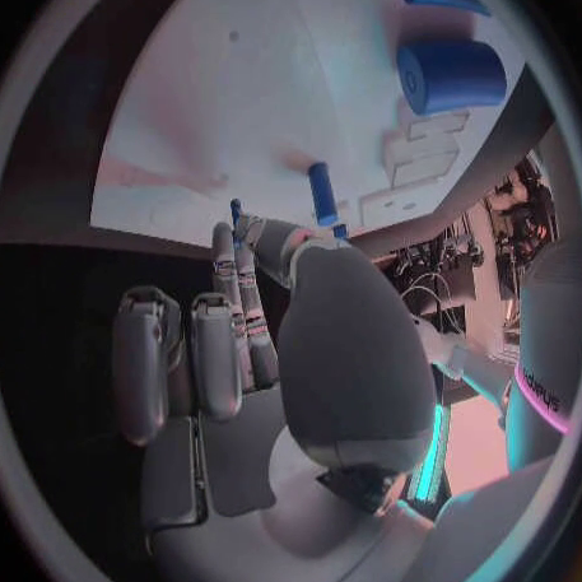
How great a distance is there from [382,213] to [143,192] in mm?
317

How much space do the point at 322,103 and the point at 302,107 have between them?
1.3cm

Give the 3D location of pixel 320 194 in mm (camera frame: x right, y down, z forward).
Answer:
(22, -59, 121)

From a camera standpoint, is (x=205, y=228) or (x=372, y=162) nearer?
(x=372, y=162)

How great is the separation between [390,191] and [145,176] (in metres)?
0.258

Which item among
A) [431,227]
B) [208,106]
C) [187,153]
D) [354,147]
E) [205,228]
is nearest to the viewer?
[208,106]

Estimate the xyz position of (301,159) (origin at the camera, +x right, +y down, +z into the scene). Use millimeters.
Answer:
(9, -88, 128)

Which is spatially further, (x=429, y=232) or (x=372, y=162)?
(x=429, y=232)

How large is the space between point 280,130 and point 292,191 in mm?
73

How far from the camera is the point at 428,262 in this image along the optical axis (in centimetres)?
66.9

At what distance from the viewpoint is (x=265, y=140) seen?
0.338 ft

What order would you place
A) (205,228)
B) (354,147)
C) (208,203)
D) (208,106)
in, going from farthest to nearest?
(205,228) → (208,203) → (354,147) → (208,106)

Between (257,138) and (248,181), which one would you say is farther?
(248,181)

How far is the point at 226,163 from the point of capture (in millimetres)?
114

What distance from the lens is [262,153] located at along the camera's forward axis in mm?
114

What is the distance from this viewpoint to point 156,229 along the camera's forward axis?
0.167 meters

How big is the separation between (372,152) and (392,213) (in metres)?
0.164

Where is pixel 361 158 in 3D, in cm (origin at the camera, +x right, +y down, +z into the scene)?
(6.5, -9.8, 13.3)

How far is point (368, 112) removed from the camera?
3.44 inches

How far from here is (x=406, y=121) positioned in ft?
0.290

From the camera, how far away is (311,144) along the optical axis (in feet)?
0.373

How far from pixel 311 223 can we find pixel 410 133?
0.559ft

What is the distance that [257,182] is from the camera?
0.145 m
